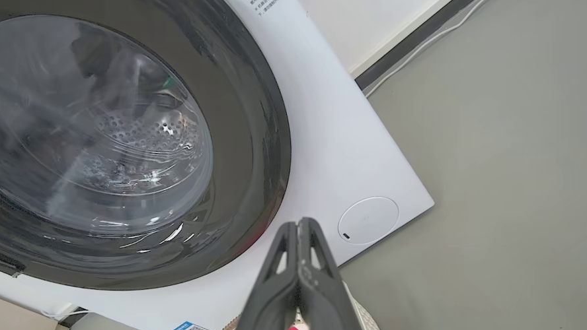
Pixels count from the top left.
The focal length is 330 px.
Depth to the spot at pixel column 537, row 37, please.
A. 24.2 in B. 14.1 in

A.

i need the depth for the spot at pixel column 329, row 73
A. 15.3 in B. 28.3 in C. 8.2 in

A.

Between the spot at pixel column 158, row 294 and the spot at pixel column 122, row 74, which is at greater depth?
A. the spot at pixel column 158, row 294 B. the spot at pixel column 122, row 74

A.

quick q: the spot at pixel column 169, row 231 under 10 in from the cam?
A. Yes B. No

B.

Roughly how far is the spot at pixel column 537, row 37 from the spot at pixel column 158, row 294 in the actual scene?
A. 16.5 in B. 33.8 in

B.

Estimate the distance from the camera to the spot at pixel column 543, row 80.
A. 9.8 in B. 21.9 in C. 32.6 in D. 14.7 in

B.

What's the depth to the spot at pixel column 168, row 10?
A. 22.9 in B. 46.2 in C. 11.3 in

C.

